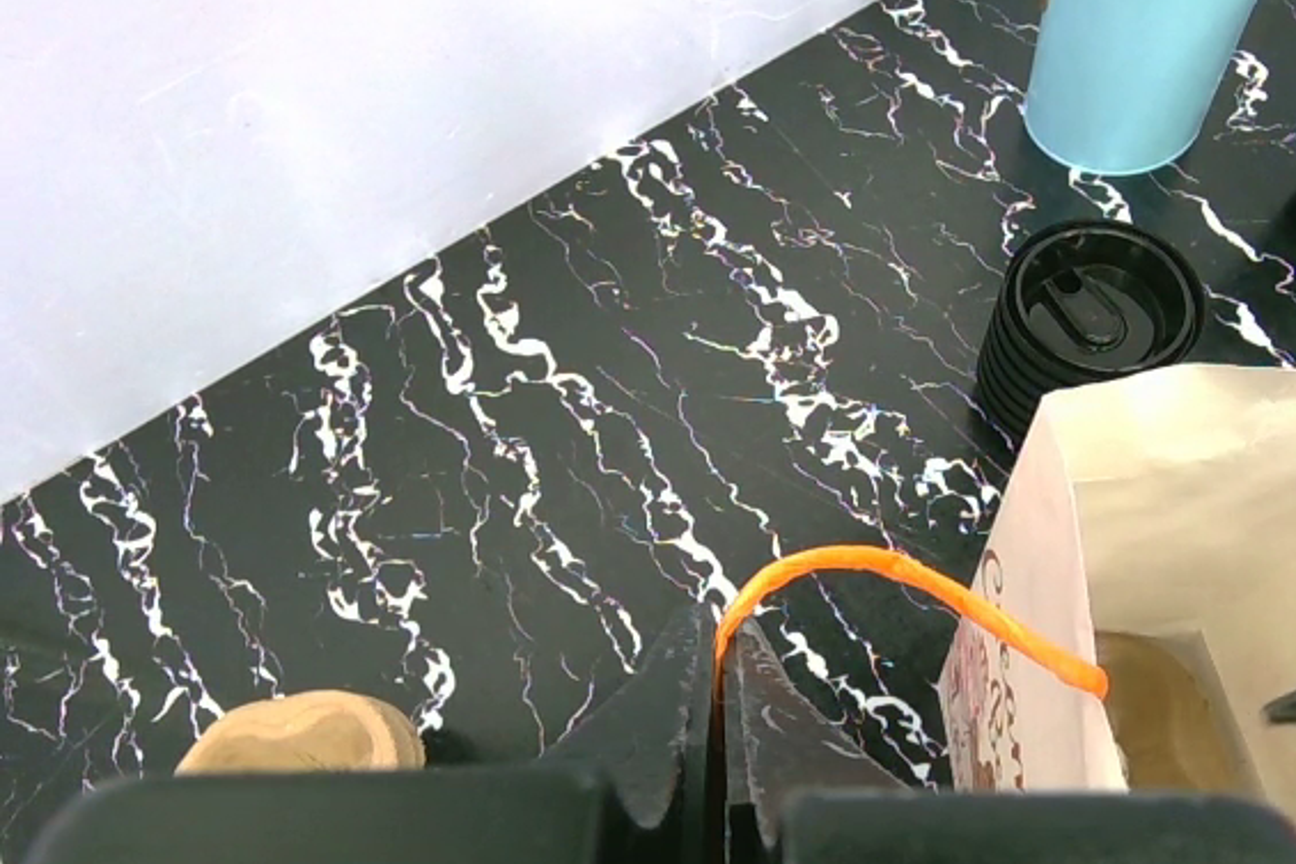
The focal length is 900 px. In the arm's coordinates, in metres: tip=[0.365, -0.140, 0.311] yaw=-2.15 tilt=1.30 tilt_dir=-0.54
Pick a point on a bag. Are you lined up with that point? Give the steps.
Bag: pixel (1251, 523)
Going straight down, the gripper lands at: (820, 827)
Offset right in the image ~ 0.138 m
Offset up in the image ~ 0.065 m
Image right, in the arm's axes = (cos(yaw), sin(yaw)) = (cos(-2.15), sin(-2.15)) = (-0.547, -0.837)
Image up, in the arm's axes = (-sin(yaw), cos(yaw)) = (0.837, -0.547)
Move = offset right * image right + offset up * image up = 0.138 * (-0.547, -0.837) + 0.065 * (0.837, -0.547) = (-0.021, -0.151) m
Goal = tip + move = (0.365, -0.140) + (-0.021, -0.151) = (0.344, -0.291) m
Length of the move = sqrt((-0.021)**2 + (-0.151)**2) = 0.152 m
Lined up (within 0.02 m)? 0.152 >= 0.02, so no
